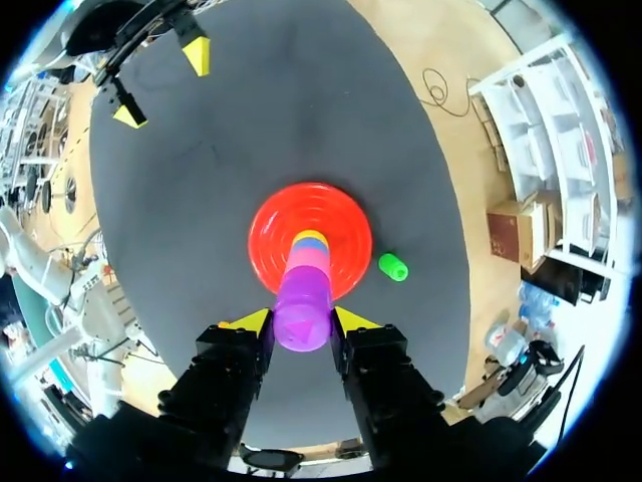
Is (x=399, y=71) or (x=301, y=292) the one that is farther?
(x=399, y=71)

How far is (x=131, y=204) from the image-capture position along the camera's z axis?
29.3 cm

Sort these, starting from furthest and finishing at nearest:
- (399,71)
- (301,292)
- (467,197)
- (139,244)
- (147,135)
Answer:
1. (467,197)
2. (139,244)
3. (147,135)
4. (399,71)
5. (301,292)

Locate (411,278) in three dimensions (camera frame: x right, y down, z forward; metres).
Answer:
(0.160, 0.069, 0.300)

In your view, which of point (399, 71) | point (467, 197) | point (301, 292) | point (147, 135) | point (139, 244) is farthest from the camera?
point (467, 197)

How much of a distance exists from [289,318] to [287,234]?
174mm

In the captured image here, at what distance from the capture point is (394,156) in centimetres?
27.1

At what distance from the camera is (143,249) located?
0.307 meters

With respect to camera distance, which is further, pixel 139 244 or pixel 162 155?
pixel 139 244

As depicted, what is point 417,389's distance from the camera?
0.051m

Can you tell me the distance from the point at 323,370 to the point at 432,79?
147.2cm

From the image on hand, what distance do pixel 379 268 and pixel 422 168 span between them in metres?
0.164

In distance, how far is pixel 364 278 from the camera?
0.990 ft

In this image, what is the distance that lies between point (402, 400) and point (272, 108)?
0.330m

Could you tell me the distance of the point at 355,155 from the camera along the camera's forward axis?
0.896ft

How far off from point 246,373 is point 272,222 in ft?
0.713

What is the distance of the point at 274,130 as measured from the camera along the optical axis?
27.0 cm

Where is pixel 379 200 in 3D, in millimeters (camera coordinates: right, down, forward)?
(98, -48, 282)

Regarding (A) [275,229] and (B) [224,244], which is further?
(B) [224,244]

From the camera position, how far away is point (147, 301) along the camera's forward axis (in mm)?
327

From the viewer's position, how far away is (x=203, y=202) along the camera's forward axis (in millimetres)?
290

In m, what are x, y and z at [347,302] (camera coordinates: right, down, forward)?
(0.058, 0.104, 0.309)

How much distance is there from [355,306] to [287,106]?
1.033ft
